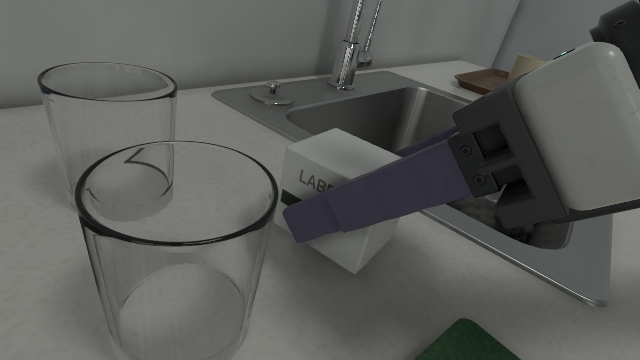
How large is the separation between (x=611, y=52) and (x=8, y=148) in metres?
0.40

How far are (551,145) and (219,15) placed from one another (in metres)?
0.49

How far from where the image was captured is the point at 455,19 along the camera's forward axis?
1.16m

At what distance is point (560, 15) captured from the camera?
5.149ft

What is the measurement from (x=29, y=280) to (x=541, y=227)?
0.68m

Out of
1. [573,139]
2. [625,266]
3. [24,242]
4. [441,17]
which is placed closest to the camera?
[573,139]

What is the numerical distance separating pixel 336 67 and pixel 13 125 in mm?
477

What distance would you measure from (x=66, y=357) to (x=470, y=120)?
0.21 metres

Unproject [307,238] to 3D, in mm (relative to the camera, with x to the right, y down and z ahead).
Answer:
(-8, 36, 220)

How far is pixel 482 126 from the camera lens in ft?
0.40

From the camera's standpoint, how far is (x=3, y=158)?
0.949 feet

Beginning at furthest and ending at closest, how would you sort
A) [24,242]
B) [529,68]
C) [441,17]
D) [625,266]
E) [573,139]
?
1. [441,17]
2. [529,68]
3. [625,266]
4. [24,242]
5. [573,139]

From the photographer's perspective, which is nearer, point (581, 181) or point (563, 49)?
point (581, 181)

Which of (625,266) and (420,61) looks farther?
(420,61)

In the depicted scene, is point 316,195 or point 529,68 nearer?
point 316,195

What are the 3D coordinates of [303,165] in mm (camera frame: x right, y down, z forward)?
(-10, -9, 219)

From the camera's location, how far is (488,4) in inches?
52.62

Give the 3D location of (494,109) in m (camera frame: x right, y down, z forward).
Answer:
(0.057, -0.023, 0.117)

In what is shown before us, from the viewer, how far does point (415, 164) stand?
0.16 m

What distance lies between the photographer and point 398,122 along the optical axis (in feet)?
2.75

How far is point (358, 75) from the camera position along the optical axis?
78.6 cm

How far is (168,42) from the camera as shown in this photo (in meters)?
0.46

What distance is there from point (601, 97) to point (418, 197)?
0.257 ft
